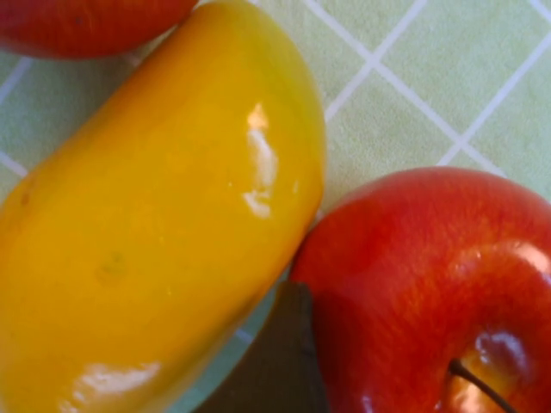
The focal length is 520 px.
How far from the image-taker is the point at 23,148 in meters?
0.155

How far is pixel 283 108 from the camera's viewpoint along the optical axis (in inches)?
4.60

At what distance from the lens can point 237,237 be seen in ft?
0.366

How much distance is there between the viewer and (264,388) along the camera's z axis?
70 millimetres

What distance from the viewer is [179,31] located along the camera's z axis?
0.391ft

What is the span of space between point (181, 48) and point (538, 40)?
4.43 inches

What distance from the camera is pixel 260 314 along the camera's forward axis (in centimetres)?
16.7

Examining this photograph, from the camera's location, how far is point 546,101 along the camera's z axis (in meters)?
0.164

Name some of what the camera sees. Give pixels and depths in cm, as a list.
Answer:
- yellow mango [156,223]: 10.8 cm

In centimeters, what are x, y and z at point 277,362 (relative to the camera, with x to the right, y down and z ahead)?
(0.1, 2.2, 7.7)

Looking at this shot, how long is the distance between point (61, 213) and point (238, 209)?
3.6 centimetres

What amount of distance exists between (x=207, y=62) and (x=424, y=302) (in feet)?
0.224

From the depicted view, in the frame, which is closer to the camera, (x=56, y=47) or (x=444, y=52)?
(x=56, y=47)

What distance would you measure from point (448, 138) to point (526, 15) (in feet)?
0.143

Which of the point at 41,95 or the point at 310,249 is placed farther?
the point at 41,95

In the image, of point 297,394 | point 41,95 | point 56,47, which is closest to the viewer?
point 297,394

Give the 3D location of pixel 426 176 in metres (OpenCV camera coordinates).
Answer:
(0.036, -0.009, 0.122)

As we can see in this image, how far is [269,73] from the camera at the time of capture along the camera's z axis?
11.7cm
